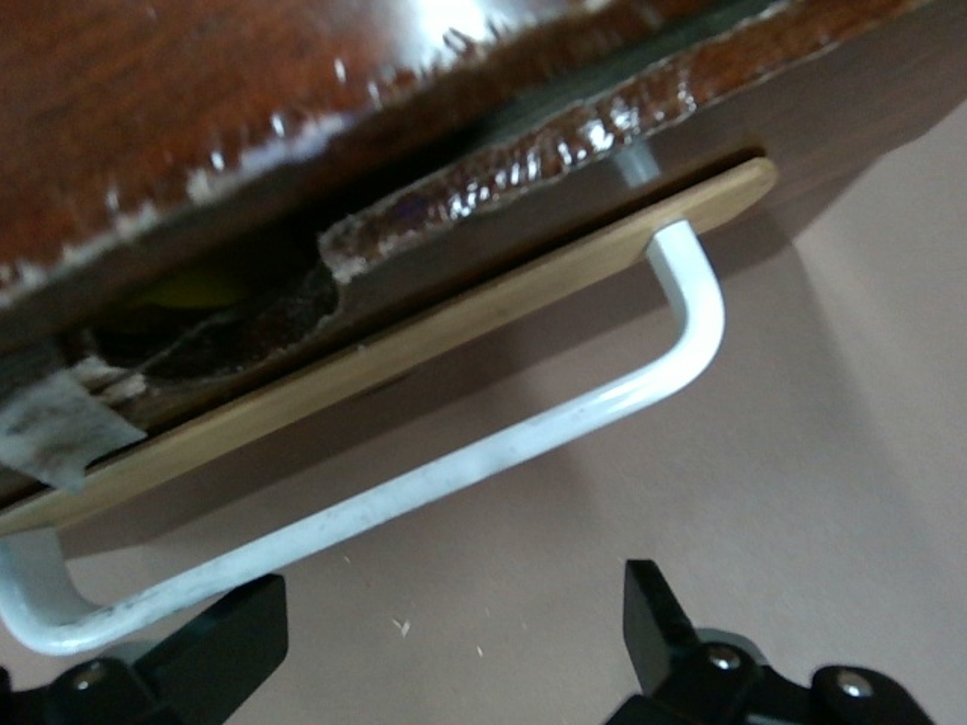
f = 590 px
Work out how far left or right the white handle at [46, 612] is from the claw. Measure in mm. Left: 87 millimetres.
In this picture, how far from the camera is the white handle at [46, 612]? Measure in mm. Roughly 128 millimetres.
